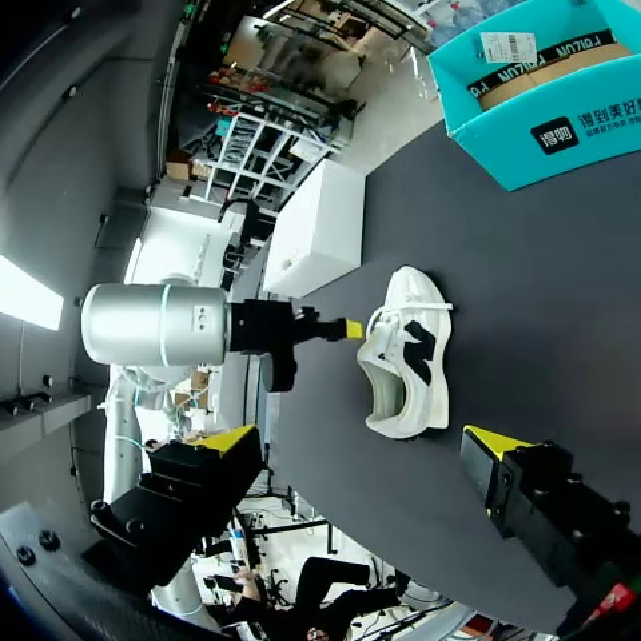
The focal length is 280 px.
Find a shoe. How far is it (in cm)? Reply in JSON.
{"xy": [409, 330], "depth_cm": 42.2}
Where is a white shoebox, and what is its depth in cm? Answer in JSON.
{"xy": [317, 241], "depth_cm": 61.9}
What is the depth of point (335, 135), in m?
2.764
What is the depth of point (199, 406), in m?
3.926
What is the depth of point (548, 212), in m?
0.313
